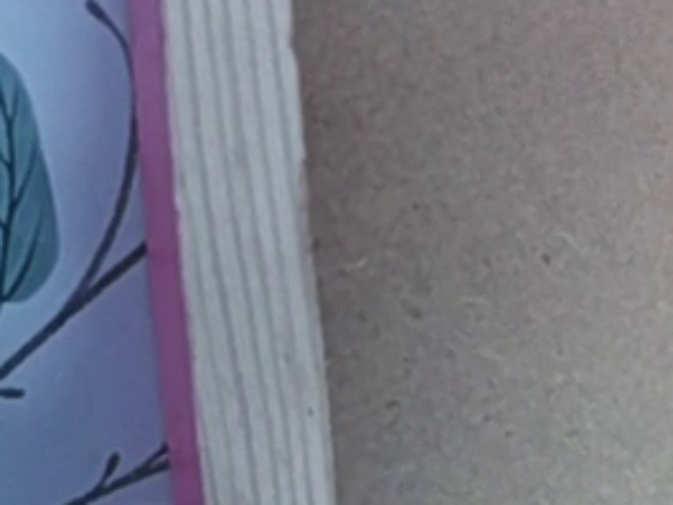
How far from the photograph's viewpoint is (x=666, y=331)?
0.113 metres

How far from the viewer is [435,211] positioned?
3.98 inches

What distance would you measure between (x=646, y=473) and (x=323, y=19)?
2.91 inches

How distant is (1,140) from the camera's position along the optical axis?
95 mm

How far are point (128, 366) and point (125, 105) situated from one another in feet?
0.102

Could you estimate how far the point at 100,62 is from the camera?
99mm

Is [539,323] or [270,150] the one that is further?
[539,323]

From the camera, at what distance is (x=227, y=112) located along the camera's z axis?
0.276ft

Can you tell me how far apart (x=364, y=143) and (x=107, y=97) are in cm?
3.1

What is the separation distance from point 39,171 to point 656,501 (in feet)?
0.303

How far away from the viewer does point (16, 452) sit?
0.095 metres

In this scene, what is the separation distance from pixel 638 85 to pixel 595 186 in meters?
0.016

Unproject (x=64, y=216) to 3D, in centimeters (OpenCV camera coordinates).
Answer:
(-3.2, -0.4, 9.7)

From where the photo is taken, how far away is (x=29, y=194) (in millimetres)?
96

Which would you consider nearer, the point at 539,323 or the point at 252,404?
the point at 252,404

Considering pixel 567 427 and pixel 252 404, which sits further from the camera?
pixel 567 427

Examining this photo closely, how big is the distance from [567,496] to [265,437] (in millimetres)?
45

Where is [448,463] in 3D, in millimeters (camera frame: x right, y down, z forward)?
(14, 25, 102)

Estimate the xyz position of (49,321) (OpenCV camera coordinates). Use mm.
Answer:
(-33, 8, 97)

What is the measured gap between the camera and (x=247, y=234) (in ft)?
0.278

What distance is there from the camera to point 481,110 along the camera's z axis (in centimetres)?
10.4
